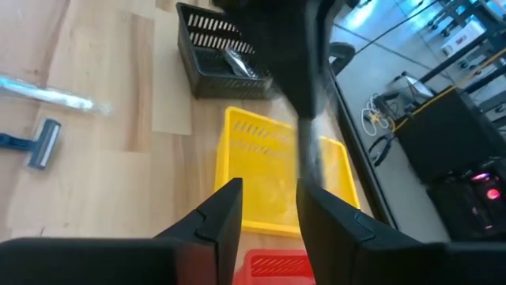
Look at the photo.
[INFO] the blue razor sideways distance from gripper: 17.1 centimetres left
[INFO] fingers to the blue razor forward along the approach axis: 8.5 centimetres
